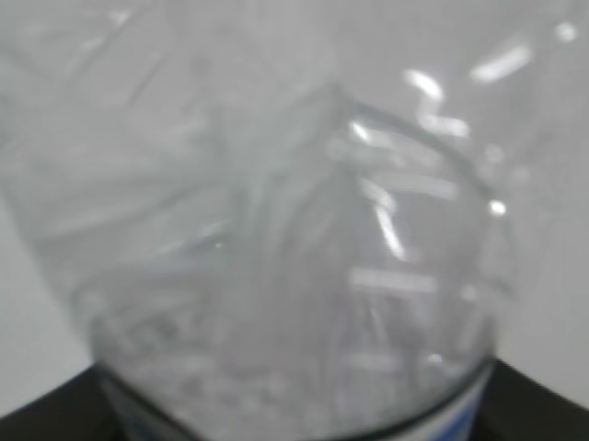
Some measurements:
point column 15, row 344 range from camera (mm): 292
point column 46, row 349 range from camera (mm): 311
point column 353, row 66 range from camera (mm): 306
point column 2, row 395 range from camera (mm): 280
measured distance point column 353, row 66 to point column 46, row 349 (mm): 285
